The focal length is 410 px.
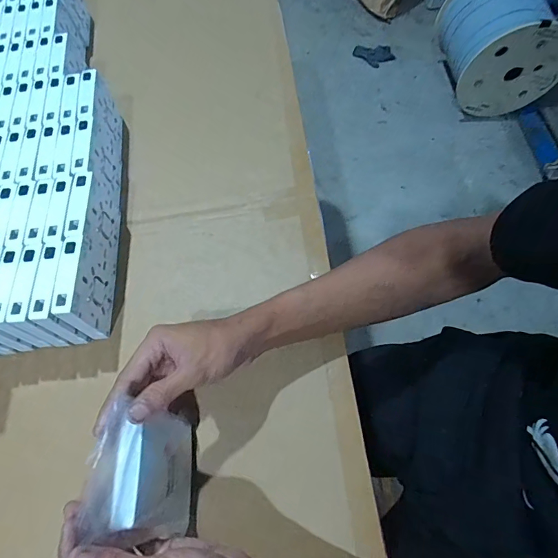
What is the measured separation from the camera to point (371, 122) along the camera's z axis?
4.947 feet

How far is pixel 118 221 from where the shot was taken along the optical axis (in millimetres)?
521

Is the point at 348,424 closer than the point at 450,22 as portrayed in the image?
Yes

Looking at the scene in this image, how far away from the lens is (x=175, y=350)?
348 mm

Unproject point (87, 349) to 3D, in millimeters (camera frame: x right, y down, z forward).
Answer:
(-221, 81, 464)

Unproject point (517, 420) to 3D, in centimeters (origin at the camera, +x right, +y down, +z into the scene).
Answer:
(23.4, 13.9, 40.8)

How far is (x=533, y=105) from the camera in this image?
1.444 metres

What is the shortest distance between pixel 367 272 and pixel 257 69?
413 millimetres

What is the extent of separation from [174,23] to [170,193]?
0.369 metres

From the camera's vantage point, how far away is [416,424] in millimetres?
482

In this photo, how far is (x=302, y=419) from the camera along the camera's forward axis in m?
0.416

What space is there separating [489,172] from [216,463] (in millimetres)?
1362

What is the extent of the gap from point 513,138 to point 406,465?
4.392 feet

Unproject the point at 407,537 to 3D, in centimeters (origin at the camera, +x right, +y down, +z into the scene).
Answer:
(13.8, 27.8, 44.8)

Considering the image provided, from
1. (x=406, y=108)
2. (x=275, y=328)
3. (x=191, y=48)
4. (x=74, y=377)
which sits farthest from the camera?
(x=406, y=108)

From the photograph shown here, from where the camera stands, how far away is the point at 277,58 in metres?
0.615

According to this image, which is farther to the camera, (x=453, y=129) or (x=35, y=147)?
(x=453, y=129)

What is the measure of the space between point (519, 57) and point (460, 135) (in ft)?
0.891

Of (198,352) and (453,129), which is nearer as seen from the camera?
(198,352)

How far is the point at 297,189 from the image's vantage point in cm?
52.0

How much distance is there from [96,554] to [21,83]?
55.4 cm

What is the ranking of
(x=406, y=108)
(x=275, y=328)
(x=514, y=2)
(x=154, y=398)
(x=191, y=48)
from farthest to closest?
(x=406, y=108) → (x=514, y=2) → (x=191, y=48) → (x=275, y=328) → (x=154, y=398)

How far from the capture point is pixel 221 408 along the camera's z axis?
16.58 inches
